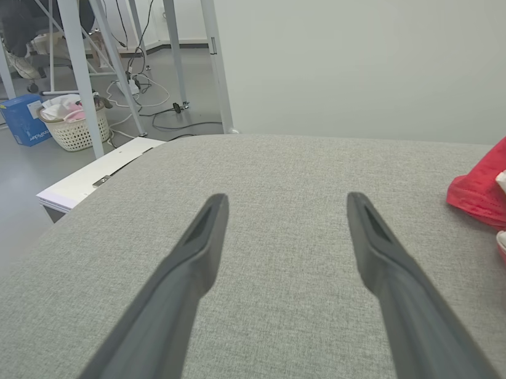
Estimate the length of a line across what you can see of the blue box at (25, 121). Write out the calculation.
Real span ≈ 21.4 cm
Endpoints: (18, 97), (32, 145)
Apparent span = √((32 - 18)² + (145 - 97)²) = 50 px
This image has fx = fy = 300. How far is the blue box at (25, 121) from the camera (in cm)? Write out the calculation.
Distance from the camera = focal length × real span / apparent span = 300 × 21.4 / 50 = 128.4 cm
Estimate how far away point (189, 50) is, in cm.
287.8
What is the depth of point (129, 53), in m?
2.565
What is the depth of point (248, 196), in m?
0.314
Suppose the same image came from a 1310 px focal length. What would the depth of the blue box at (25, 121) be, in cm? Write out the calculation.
Distance from the camera = focal length × real span / apparent span = 1310 × 21.4 / 50 = 560.7 cm
